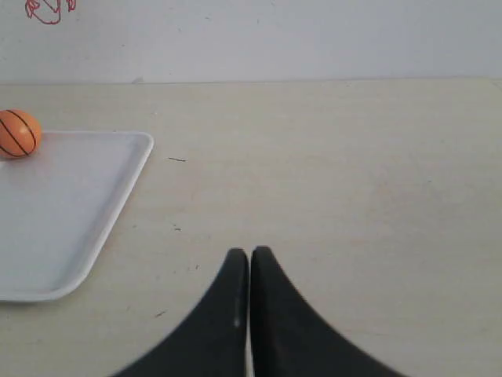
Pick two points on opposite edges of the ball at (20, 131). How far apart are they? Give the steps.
Real size ≈ 5.1 cm
Edge pixels: (20, 111), (20, 157)
Size in the image = 157 - 111 = 46 px
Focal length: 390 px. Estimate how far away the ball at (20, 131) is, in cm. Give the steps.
Depth = focal length · real size / size in the image = 390 · 5.1 / 46 = 43.2 cm
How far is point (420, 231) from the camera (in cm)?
32.9
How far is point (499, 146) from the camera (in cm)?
42.9
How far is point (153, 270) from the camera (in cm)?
30.5
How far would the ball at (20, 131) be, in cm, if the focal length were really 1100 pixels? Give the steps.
Depth = focal length · real size / size in the image = 1100 · 5.1 / 46 = 122.0 cm
